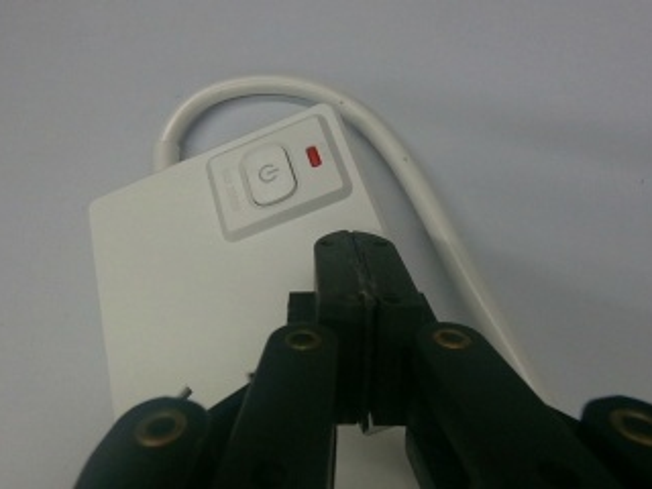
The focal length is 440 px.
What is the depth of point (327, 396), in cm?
6.0
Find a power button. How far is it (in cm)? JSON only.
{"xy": [261, 178], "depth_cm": 12.5}
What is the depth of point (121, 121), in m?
0.18
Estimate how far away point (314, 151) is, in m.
0.12
